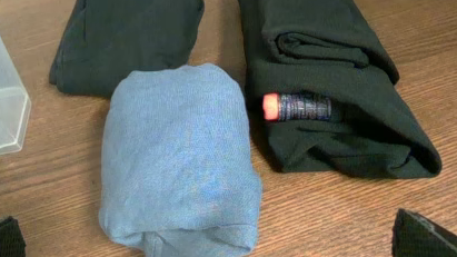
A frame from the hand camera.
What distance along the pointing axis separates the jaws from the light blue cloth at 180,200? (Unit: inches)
2.9 inches
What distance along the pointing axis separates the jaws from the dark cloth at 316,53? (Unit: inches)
7.0 inches
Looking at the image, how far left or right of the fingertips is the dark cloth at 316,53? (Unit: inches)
right by 3.4 inches
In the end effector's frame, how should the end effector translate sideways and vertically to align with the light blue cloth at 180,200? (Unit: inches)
left by 0.3 inches and down by 1.9 inches
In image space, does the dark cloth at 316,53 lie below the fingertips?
no
